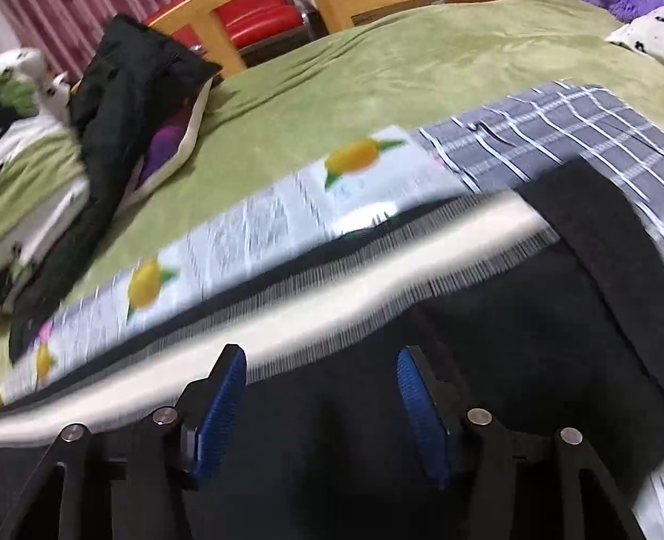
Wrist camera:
Input: What is the distance between the camera and point x=517, y=394? Tell me briefly.
Output: 0.136 m.
Input: What is the distance between the camera and point x=519, y=417? Tell me briefly.
Output: 0.128 m.
Input: What is the distance between the camera and point x=66, y=292? Tell me briefly.
Output: 0.405 m.
Input: What is the distance between the camera and point x=325, y=84? Tell me briefly.
Output: 0.464 m.
Input: What is the distance between the camera and point x=535, y=134? Tell me briefly.
Output: 0.245 m.
Input: What is the distance between the camera and point x=355, y=436? Tell me briefly.
Output: 0.161 m.
